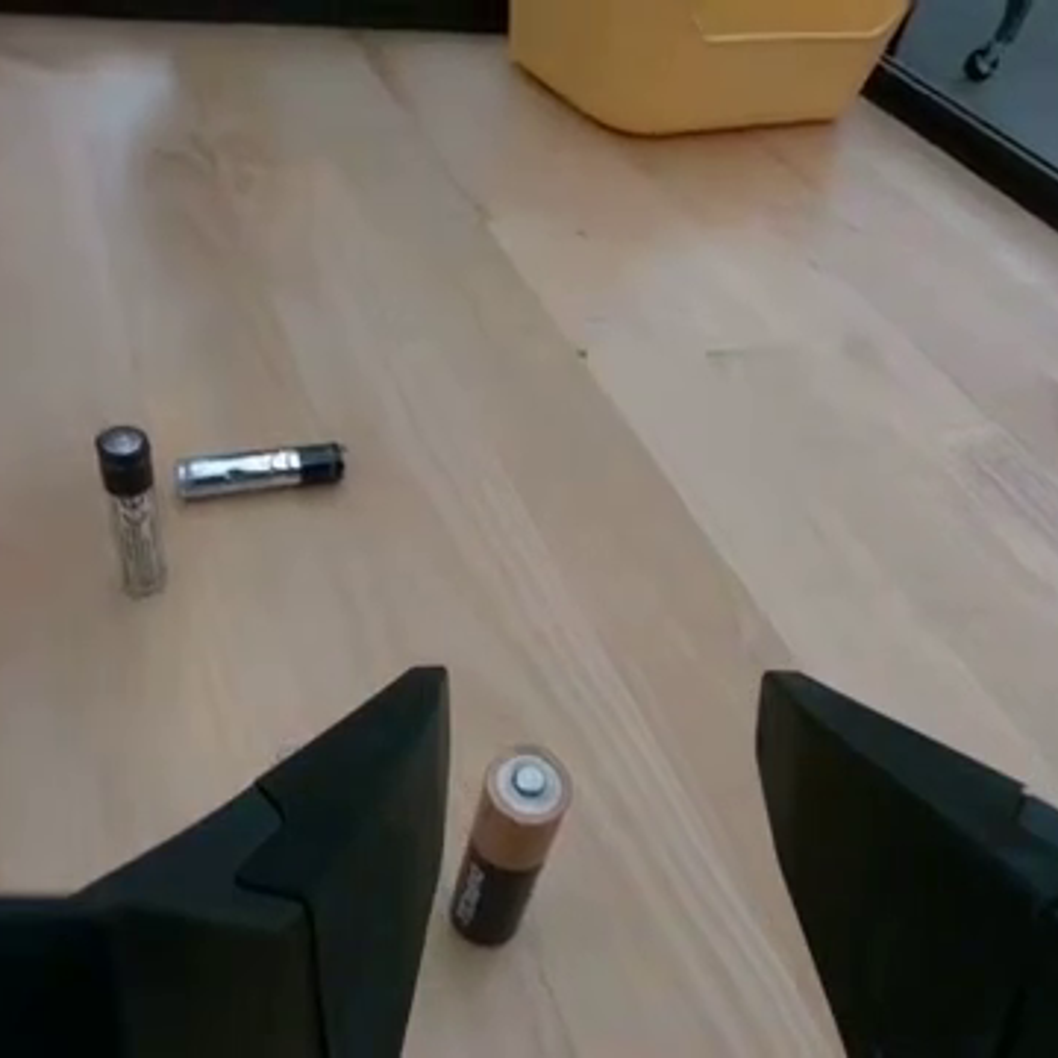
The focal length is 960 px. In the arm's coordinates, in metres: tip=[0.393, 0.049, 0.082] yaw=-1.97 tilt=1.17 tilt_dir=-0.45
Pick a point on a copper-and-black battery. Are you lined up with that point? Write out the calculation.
Copper-and-black battery: pixel (524, 803)
Spot straight below the gripper: (524, 1003)
Offset right in the image ≈ -0.005 m
Offset up in the image ≈ 0.012 m
Image right, in the arm's axes = (cos(yaw), sin(yaw)) = (cos(-1.97), sin(-1.97)) = (-0.389, -0.921)
Image up, in the arm's axes = (-sin(yaw), cos(yaw)) = (0.921, -0.389)
Move = offset right · image right + offset up · image up = -0.005 · (-0.389, -0.921) + 0.012 · (0.921, -0.389) = (0.013, 0.000) m
Target = tip + move = (0.393, 0.049) + (0.013, 0.000) = (0.406, 0.049) m
Distance to move = √(0.013² + 0.000²) = 0.013 m
Lined up (within 0.02 m)? 0.013 < 0.02, so yes
